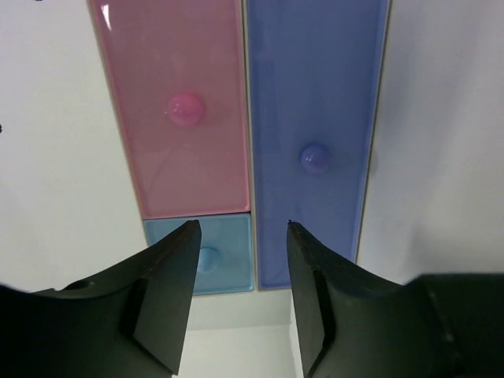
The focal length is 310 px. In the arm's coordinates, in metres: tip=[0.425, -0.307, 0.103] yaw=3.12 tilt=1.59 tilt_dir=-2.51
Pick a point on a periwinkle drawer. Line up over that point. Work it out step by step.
Periwinkle drawer: at (316, 54)
Going straight down, the gripper lands at: (421, 229)
Error right in the image ≈ 0.099 m, after correcting for the viewing angle (in raw pixels, the point is left of the landing spot)
Error up in the image ≈ 0.027 m
Image right, in the arm's axes = (cos(yaw), sin(yaw)) = (cos(3.12), sin(3.12)) = (-1.000, 0.022)
Image up, in the arm's axes = (-sin(yaw), cos(yaw)) = (-0.022, -1.000)
Move = error right · image right + error up · image up = 0.099 · (-1.000, 0.022) + 0.027 · (-0.022, -1.000) = (-0.100, -0.025) m
Goal = tip + move = (0.425, -0.307) + (-0.100, -0.025) = (0.325, -0.332) m
Distance to move = √((-0.100)² + (-0.025)²) = 0.103 m
Lined up to begin with (within 0.02 m)? 0.103 ≥ 0.02, so no
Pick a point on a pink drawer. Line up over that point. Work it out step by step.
Pink drawer: at (174, 51)
Going straight down, the gripper lands at: (421, 229)
Error right in the image ≈ 0.096 m, after correcting for the viewing angle (in raw pixels, the point is left of the landing spot)
Error up in the image ≈ 0.018 m
Image right, in the arm's axes = (cos(yaw), sin(yaw)) = (cos(3.12), sin(3.12)) = (-1.000, 0.022)
Image up, in the arm's axes = (-sin(yaw), cos(yaw)) = (-0.022, -1.000)
Move = error right · image right + error up · image up = 0.096 · (-1.000, 0.022) + 0.018 · (-0.022, -1.000) = (-0.096, -0.016) m
Goal = tip + move = (0.425, -0.307) + (-0.096, -0.016) = (0.329, -0.323) m
Distance to move = √((-0.096)² + (-0.016)²) = 0.097 m
Lined up to begin with (within 0.02 m)? 0.097 ≥ 0.02, so no
